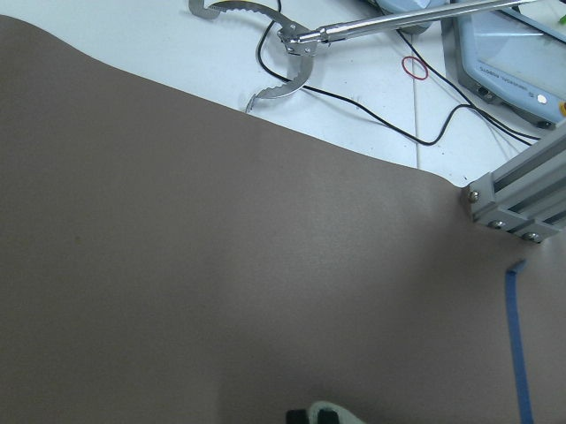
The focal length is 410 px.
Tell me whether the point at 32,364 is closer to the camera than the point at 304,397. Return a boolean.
True
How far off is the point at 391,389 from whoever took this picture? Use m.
0.227
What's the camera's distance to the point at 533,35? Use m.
0.712
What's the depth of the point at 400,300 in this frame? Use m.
0.256
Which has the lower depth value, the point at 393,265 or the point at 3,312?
point at 3,312
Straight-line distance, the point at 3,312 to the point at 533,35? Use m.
0.849
